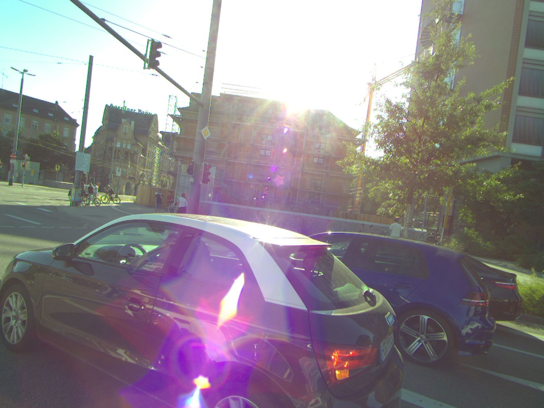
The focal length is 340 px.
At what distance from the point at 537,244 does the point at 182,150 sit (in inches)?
1282

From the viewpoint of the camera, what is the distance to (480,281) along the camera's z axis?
420 cm

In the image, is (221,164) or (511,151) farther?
(221,164)

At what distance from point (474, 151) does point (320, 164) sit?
30242 millimetres

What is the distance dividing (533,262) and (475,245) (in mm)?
5646

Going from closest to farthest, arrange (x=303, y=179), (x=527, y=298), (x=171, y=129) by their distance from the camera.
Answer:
(x=527, y=298), (x=171, y=129), (x=303, y=179)

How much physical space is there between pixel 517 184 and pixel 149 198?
31055 mm

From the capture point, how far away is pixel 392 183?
10.7 metres

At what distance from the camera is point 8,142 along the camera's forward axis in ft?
226

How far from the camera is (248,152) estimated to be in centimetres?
3749

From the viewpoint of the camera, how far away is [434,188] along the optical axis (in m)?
9.45

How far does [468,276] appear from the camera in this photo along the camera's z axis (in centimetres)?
421

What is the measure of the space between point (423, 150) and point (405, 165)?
45.0 inches

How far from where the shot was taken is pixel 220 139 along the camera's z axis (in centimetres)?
3818

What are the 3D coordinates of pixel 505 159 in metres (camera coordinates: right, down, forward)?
(18.06, -3.27, 26.96)

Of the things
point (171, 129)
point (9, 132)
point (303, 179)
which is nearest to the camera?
point (171, 129)

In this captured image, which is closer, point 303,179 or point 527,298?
point 527,298

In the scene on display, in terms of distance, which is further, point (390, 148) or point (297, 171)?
point (297, 171)

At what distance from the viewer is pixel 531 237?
26.8 m

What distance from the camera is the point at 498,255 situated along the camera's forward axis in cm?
2254

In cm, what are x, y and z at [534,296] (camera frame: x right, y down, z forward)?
(611, 209, 803)

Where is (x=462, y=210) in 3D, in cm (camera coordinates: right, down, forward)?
(1432, 51, 2595)

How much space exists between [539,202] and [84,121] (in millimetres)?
31312
